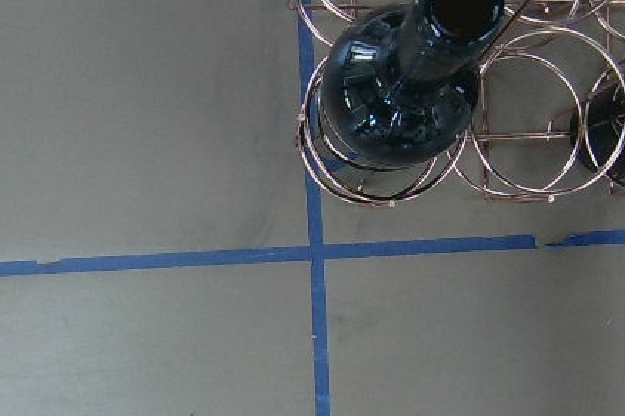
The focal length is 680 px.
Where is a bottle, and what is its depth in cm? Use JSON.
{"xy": [402, 77], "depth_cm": 27.2}
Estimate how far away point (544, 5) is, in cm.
46.1
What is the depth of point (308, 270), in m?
0.474
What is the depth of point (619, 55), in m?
0.470
